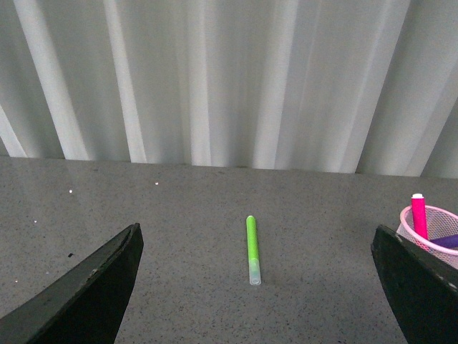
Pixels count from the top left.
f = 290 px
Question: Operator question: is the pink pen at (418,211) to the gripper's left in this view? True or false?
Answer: False

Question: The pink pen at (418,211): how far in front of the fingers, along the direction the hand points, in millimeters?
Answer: That'd be 224 millimeters.

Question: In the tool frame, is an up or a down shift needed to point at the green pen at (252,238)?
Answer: You'd move down.

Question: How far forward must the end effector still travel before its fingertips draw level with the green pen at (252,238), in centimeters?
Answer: 27.4 centimeters from the fingertips.

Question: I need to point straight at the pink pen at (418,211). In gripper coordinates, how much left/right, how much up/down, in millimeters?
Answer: Move the gripper 243 millimeters right and 158 millimeters down.

